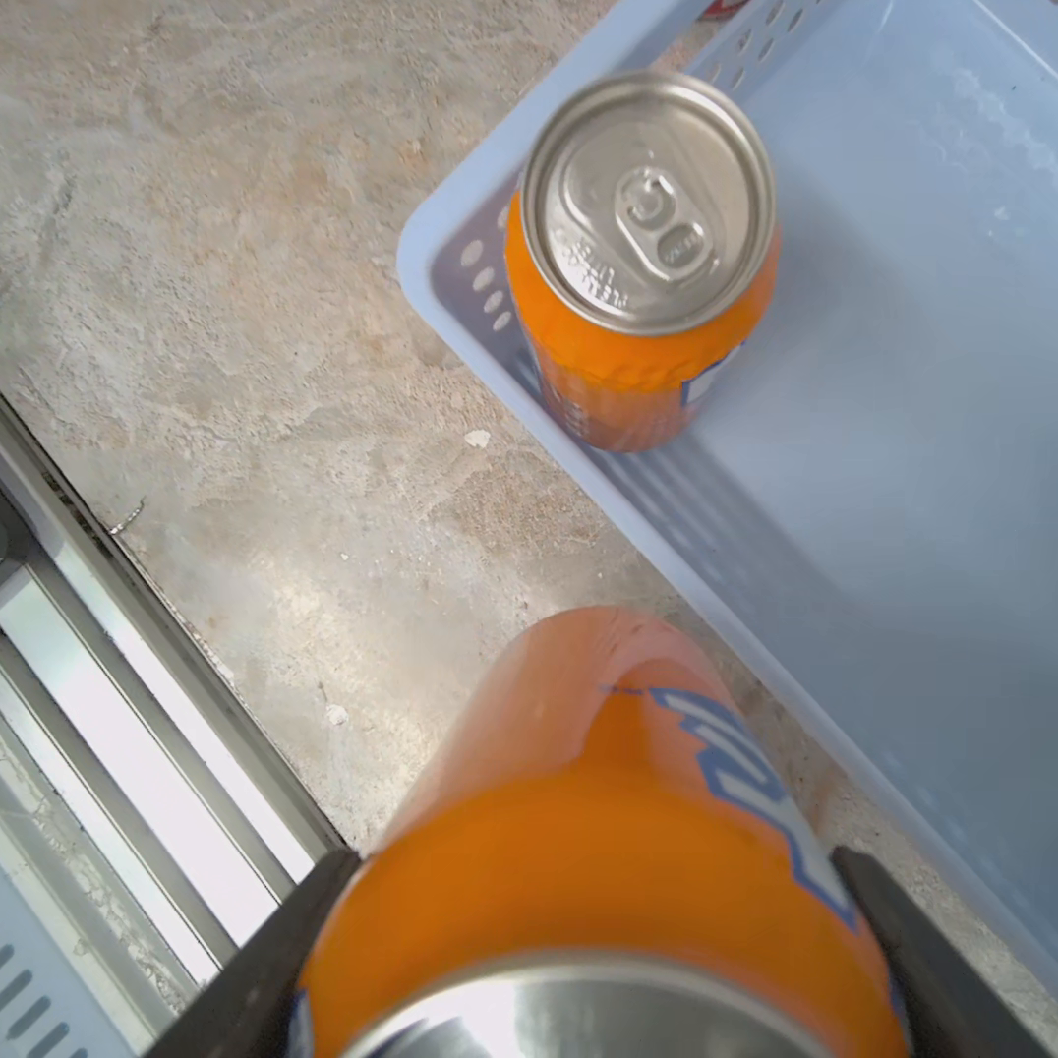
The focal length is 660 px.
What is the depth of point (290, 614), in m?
0.257
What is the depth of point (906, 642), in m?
0.245
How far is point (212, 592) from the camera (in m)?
0.259
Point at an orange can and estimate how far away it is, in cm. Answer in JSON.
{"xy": [644, 211], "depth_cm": 14.2}
